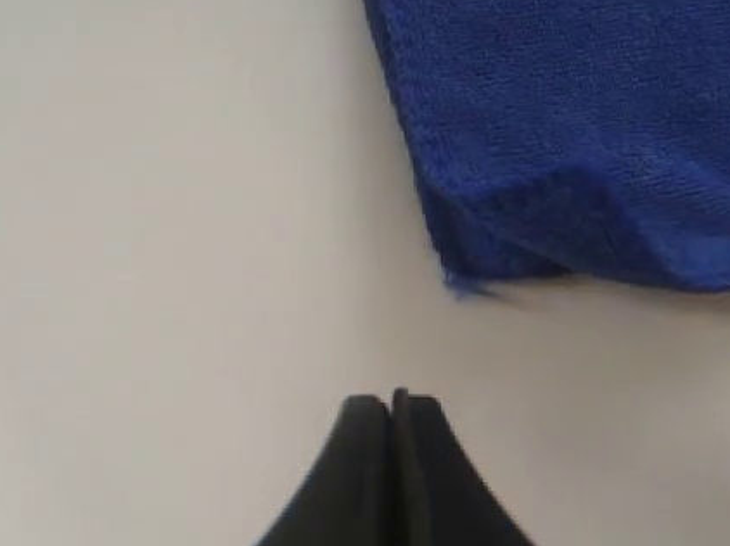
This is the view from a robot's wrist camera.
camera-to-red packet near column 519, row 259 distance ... Can't see any red packet.
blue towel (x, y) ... column 658, row 63
